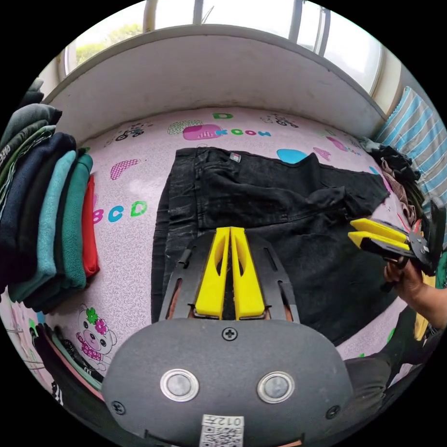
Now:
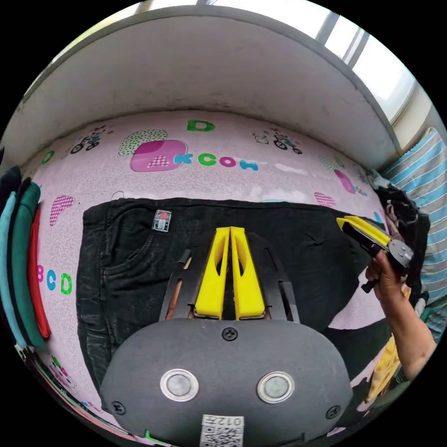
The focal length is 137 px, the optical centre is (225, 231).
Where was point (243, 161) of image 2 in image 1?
[260, 132]
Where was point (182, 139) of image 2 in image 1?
[213, 123]
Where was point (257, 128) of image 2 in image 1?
[262, 114]
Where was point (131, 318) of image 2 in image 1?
[215, 200]
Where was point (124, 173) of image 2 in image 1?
[181, 142]
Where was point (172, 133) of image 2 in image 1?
[205, 121]
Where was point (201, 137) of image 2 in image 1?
[226, 122]
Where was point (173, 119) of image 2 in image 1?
[200, 114]
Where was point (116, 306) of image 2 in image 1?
[202, 195]
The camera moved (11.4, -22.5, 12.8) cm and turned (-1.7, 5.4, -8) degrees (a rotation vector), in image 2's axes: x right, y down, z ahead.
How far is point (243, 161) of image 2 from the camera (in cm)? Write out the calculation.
In image 1: (260, 132)
Lens distortion: too large to triangulate
Estimated depth ≈ 39.0 cm
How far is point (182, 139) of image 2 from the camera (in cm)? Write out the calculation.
In image 1: (213, 123)
Lens distortion: too large to triangulate
Estimated depth ≈ 38.4 cm
